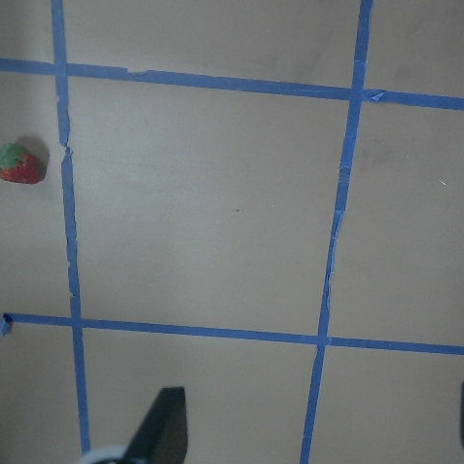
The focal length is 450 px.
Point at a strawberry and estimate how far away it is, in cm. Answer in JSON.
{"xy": [16, 164], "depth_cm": 36.3}
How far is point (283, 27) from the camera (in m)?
0.36
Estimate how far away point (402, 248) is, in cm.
41.9
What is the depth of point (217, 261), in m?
0.42
